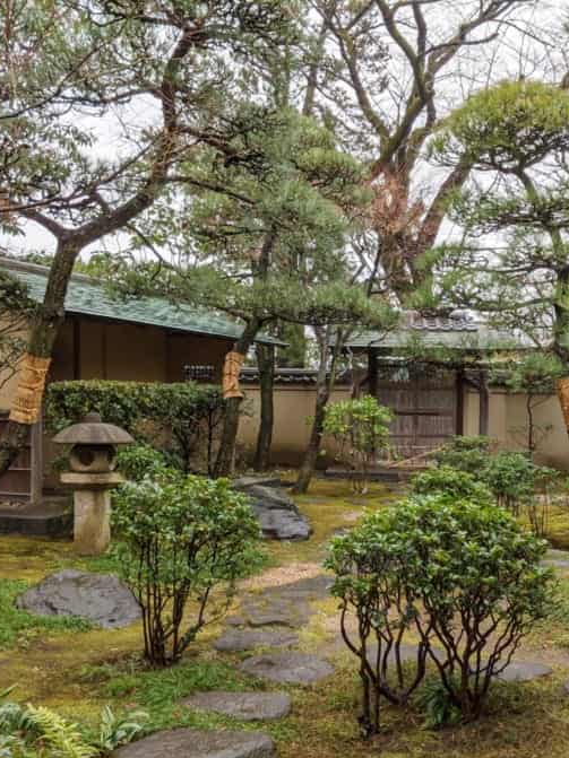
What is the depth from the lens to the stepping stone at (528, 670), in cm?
456.6
